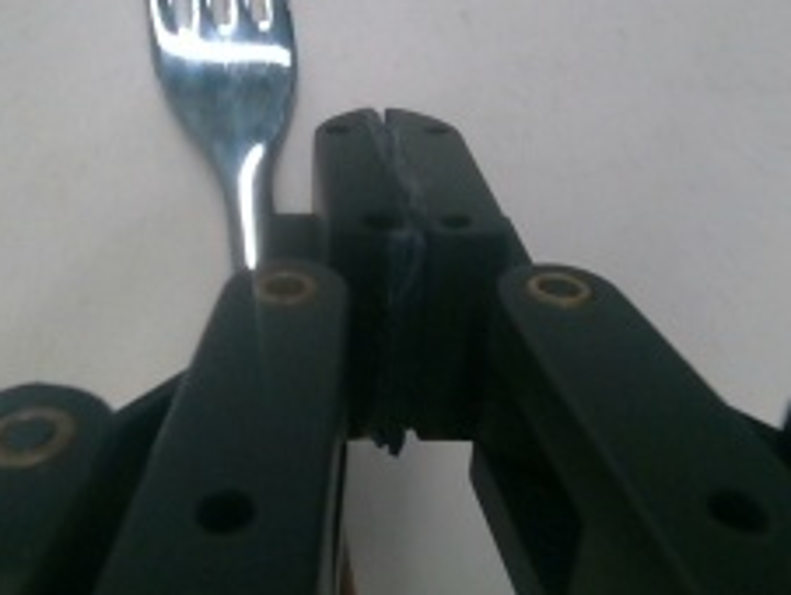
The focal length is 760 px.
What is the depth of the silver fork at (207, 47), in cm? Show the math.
Physical size ≈ 2.4 cm
Edges: (154, 54), (292, 36)
Size in pixels = √((292 - 154)² + (54 - 36)²) = 139 px
Depth = focal length × physical size / size in pixels = 760 × 2.4 / 139 = 13.1 cm
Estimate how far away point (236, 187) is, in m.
0.126
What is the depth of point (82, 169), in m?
0.123
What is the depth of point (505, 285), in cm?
8.1
